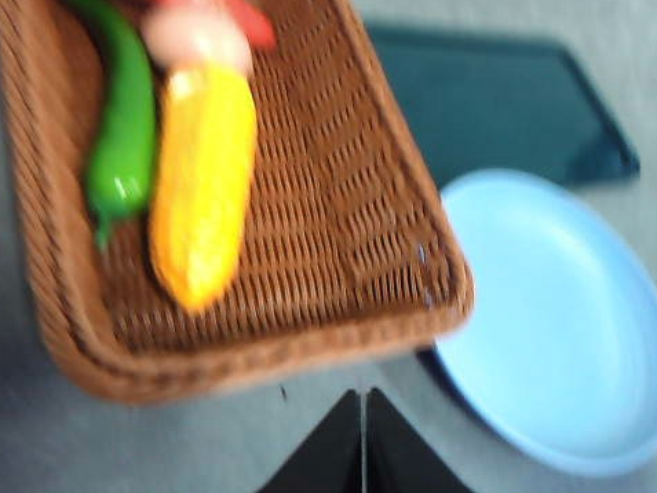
which one closer to gripper, the corn @ (x=200, y=187) or the basket @ (x=368, y=200)?
a) the basket
b) the corn
Answer: b
